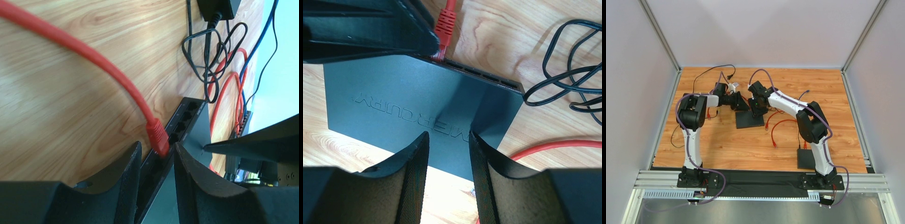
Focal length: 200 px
Which is closer to the end-of-arm tool, the black switch located at (185, 118) or the red plug located at (159, 136)? Return JSON. -> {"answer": "red plug"}
